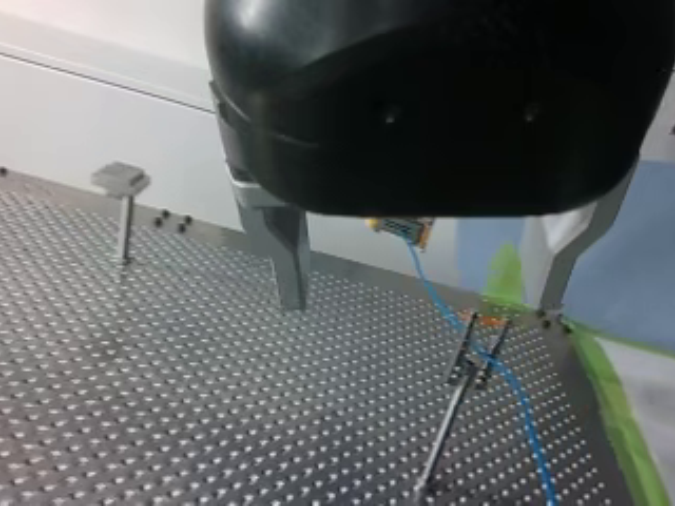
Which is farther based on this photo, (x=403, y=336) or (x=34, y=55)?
(x=34, y=55)

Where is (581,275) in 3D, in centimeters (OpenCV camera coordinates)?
(42.0, 3.8, 108.7)

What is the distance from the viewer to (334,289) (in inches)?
31.27

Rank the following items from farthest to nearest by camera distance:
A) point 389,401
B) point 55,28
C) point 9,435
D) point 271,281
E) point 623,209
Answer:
point 55,28 > point 623,209 > point 271,281 > point 389,401 > point 9,435

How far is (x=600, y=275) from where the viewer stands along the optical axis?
1.086m

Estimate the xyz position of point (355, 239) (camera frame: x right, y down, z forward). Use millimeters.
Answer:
(37, -28, 1305)

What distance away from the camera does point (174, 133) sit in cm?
129.4

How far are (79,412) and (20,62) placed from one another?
3.232ft

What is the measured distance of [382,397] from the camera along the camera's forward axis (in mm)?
618

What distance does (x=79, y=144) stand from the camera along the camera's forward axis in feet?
4.318

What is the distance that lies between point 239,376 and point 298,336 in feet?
0.331

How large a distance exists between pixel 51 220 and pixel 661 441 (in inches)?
28.86

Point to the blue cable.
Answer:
[519,397]

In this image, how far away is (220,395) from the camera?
564 mm

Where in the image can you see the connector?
(399, 226)

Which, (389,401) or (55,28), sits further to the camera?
(55,28)

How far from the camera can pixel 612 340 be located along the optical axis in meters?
0.878

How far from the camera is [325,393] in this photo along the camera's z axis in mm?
602

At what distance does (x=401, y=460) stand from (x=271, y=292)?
27.9 cm
